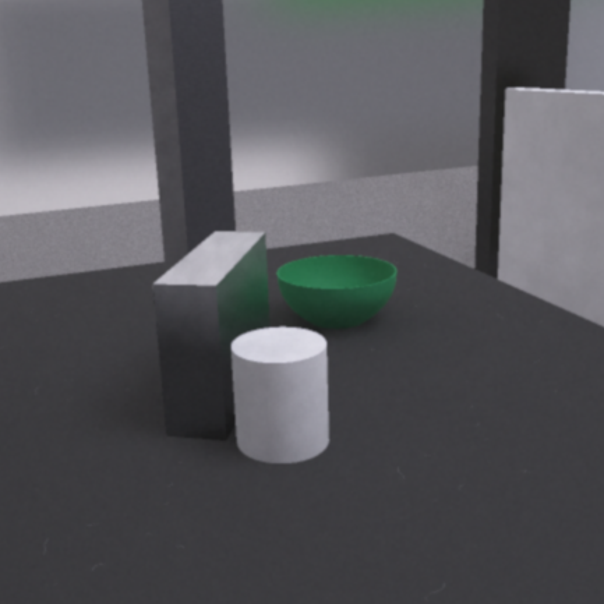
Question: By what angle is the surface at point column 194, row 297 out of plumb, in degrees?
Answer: around 0 degrees

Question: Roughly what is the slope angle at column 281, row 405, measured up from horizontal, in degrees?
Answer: around 90 degrees

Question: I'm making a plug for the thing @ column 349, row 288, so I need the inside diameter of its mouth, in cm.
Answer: around 10.4cm

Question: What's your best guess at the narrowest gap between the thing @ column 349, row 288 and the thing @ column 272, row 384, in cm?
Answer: around 14.5cm

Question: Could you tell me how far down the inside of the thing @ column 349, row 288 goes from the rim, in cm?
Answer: around 4.0cm

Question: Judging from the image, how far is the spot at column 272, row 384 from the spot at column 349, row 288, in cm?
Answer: around 20.7cm

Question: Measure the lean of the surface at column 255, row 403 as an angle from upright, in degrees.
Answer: around 0 degrees

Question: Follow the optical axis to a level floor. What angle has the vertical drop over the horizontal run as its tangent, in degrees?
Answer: around 19 degrees

